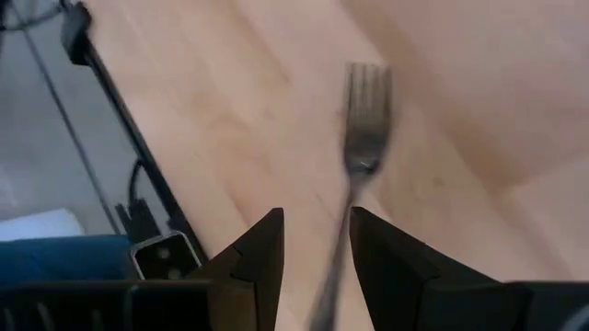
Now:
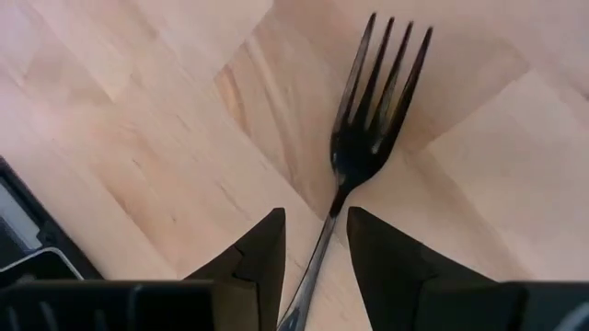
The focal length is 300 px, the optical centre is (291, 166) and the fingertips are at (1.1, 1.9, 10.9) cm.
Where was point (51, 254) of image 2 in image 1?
[180, 236]
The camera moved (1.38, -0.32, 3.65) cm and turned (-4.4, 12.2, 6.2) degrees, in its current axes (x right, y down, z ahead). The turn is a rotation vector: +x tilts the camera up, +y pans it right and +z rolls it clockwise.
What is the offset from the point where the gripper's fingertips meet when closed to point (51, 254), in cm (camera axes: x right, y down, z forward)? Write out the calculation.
Same point in image 1: (180, 236)
Lens distortion: small
With the camera's turn undone = (180, 236) rotated by (4.4, -12.2, -6.2) degrees = (111, 234)
Shift in x = 111 − 51 = 60 px
Pixels from centre = 111 − 291 = -180 px
Depth = (focal length × move right − pixels from centre × move ahead) ÷ shift = (300 × 1.38 − (-180) × 3.65) ÷ 60 = (414 − (-657)) ÷ 60 = 1071 ÷ 60 = 17.9 cm
Right of the camera ≈ -14.5 cm
Down from the camera ≈ 5.3 cm
Offset = (right, down, depth) − fingertips = (-14.5, 5.3, 17.9) − (1.1, 1.9, 10.9) = (-15.6, 3.4, 7.0) cm
Between the fingers? no
